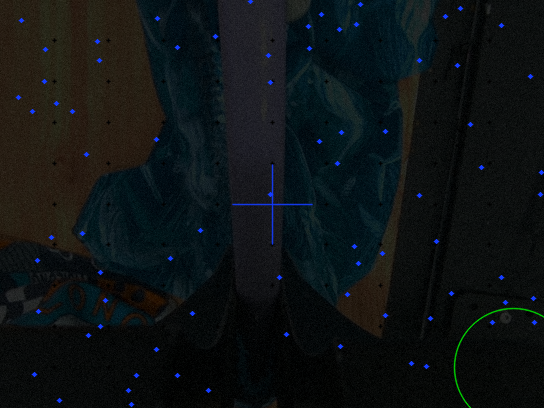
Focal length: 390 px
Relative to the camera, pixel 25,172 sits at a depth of thirty-two centimetres.
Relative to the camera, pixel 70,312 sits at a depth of twenty-six centimetres.
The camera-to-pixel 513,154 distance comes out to twenty-eight centimetres.
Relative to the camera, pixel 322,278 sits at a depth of twenty-four centimetres.
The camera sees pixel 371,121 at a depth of twenty-six centimetres.
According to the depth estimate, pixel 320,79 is twenty-five centimetres from the camera.
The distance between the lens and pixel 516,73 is twenty-eight centimetres.
